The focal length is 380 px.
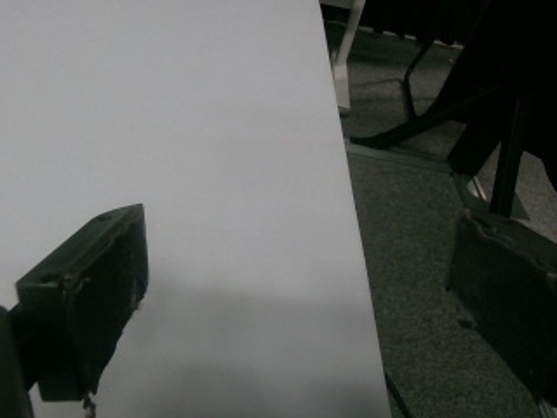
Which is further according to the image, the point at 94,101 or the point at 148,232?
the point at 94,101

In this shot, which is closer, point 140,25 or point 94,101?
point 94,101

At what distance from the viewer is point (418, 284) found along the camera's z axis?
1.032 metres

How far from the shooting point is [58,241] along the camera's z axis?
0.136 metres

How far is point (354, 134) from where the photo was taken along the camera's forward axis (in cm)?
141.8

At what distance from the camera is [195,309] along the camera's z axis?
0.129 m

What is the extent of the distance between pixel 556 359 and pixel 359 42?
2.187 m

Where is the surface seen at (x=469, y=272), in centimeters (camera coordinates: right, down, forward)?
(4.3, 1.4, 8.7)

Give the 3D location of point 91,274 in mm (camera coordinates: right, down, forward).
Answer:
(-34, 12, 68)

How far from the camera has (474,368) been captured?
897mm

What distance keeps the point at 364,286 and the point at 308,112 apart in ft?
0.386

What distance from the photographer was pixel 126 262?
0.267 feet

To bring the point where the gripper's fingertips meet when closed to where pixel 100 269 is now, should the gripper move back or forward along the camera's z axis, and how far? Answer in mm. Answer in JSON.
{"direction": "back", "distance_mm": 42}

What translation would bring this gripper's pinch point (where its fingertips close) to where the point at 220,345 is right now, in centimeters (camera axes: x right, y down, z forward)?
(-2.2, 3.8, 0.9)

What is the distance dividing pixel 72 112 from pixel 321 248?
0.467 ft

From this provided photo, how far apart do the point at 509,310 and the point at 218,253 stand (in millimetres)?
98

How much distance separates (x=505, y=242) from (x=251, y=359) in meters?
0.081

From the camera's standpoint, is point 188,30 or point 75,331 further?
point 188,30

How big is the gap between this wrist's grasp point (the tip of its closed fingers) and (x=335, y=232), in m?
0.056

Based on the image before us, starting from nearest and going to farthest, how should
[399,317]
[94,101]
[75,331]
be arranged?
[75,331], [94,101], [399,317]

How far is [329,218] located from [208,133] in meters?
0.078

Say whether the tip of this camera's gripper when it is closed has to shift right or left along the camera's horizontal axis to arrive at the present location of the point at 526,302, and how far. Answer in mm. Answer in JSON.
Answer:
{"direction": "right", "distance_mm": 43}

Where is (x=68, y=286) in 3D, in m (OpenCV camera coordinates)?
(-0.035, 0.013, 0.061)

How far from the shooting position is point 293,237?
0.159m

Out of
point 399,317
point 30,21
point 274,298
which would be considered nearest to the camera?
point 274,298

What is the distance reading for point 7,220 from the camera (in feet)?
0.453

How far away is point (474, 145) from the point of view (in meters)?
1.316
